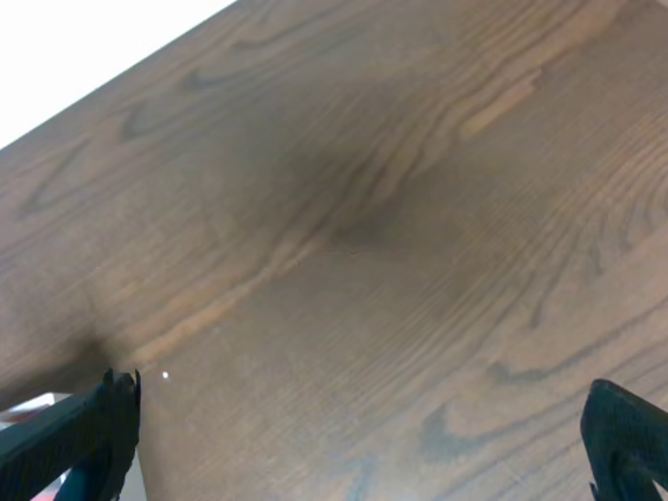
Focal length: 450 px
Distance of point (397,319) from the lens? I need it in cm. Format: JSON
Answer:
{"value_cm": 39.9}
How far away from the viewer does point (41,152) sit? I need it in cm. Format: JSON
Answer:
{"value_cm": 54.3}
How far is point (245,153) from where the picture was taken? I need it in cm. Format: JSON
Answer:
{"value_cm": 49.1}
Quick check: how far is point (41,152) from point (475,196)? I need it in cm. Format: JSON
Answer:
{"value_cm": 49.6}
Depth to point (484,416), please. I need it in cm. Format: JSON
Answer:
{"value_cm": 35.8}
